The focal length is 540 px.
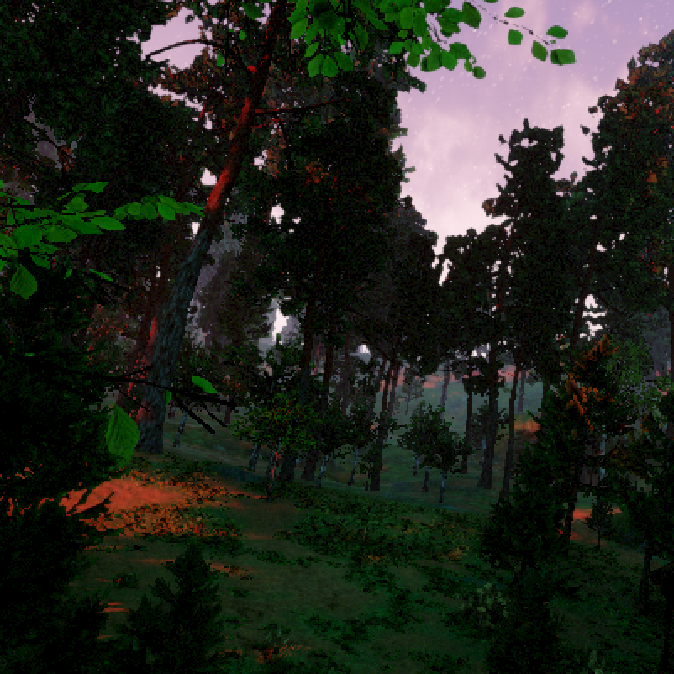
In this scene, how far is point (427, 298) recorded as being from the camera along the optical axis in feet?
160

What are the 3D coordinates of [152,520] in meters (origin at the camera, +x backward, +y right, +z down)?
(-23.94, -7.50, 7.70)

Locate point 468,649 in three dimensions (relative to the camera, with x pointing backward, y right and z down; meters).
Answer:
(-15.81, 4.01, 9.44)

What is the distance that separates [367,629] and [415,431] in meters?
33.3

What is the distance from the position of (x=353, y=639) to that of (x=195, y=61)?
5413cm

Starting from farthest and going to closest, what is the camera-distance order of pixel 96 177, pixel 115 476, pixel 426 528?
pixel 96 177, pixel 426 528, pixel 115 476

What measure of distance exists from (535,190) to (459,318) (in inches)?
590

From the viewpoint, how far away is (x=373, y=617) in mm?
17298

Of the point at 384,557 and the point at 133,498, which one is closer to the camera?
the point at 384,557

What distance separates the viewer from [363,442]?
1837 inches

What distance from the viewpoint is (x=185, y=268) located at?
35.0 meters

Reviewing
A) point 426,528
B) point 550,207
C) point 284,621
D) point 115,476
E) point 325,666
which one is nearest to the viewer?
point 325,666

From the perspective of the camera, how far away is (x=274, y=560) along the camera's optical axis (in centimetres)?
2121

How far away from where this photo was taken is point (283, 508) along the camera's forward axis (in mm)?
27509

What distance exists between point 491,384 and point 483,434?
13734 millimetres

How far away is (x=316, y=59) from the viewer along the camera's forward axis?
314 inches

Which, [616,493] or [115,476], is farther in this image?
[616,493]

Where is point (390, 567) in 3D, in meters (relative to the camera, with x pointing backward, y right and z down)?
(-22.60, 2.39, 9.74)

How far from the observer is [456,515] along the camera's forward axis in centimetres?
3458

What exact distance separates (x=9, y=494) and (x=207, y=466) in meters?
25.8

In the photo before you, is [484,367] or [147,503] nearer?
[147,503]

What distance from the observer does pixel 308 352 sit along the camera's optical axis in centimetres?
3559

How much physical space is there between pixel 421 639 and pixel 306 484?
2285cm
